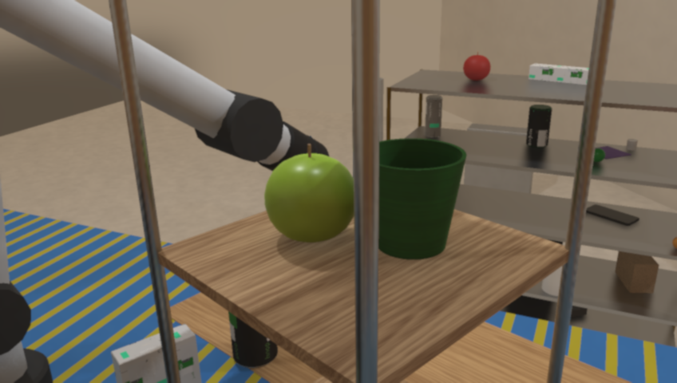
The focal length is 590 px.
### Tell me the distance between point (167, 73) and point (417, 262).
[a] 0.342 m [b] 0.550 m
a

### Looking at this photo, what's the depth of the cup at (417, 195)?
[a] 0.244 m [b] 0.414 m
b

### Could you estimate how far point (482, 223) is from the camera?
[a] 0.501 m [b] 0.310 m
a

### What's the range from the camera to point (417, 262)?
[a] 0.437 m [b] 0.147 m [c] 0.755 m [d] 0.254 m
a

### If I'm looking through this camera, how far away is point (401, 283)?
[a] 0.192 m [b] 0.410 m
b

### how far away is point (382, 217) from the camera in this shot
[a] 0.838 m [b] 0.435 m [c] 0.226 m [d] 1.612 m
b

### How far does the camera sit from point (581, 154)?
[a] 0.810 m [b] 0.424 m
b

### For this image, determine the depth of point (167, 73).
[a] 0.205 m [b] 0.354 m [c] 0.613 m [d] 0.118 m
c

